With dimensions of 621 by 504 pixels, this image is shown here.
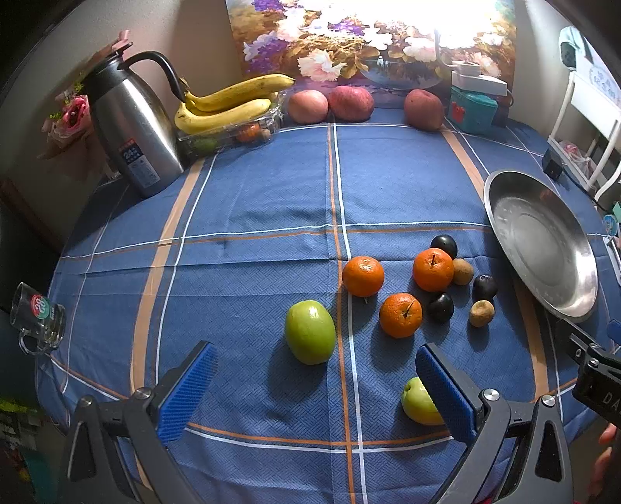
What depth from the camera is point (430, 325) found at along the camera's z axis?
193 mm

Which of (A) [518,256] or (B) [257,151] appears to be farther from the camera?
(B) [257,151]

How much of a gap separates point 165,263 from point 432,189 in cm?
35.1

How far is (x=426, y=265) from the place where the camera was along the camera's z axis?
0.624 feet

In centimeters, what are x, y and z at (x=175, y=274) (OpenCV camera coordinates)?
(-16.4, 0.2, 24.7)

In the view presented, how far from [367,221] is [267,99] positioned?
0.917 feet

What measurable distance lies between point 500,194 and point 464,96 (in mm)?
212

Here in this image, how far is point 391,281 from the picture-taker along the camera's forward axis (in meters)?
0.22

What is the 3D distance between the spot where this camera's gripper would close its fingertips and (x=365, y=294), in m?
0.08

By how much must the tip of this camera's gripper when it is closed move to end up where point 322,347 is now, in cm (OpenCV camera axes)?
(0.6, 2.0, 3.8)

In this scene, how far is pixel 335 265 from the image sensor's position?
0.23m

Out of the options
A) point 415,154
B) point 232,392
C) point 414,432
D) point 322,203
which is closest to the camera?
point 414,432

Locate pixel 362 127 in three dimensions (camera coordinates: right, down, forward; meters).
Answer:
(0.081, -0.245, 0.341)

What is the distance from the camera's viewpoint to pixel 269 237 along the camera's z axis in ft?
0.84

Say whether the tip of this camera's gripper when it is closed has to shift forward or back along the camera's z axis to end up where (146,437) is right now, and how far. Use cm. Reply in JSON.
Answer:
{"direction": "back", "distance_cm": 8.8}

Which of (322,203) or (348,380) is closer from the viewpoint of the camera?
(348,380)

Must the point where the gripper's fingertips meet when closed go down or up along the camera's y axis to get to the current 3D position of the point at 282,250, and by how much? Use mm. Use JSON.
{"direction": "up", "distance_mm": 58}

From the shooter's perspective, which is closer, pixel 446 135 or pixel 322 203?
pixel 322 203

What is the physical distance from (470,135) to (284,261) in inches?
16.50

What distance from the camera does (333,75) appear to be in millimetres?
332

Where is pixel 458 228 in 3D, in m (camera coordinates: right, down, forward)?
(0.165, -0.051, 0.234)

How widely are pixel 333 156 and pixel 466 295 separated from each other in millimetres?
250

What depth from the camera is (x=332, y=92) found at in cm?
32.7

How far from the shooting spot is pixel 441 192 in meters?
0.26

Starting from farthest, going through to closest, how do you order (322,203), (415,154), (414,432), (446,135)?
(446,135) > (415,154) > (322,203) > (414,432)

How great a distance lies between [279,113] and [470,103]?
34.3 centimetres

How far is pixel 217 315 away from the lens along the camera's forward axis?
8.60 inches
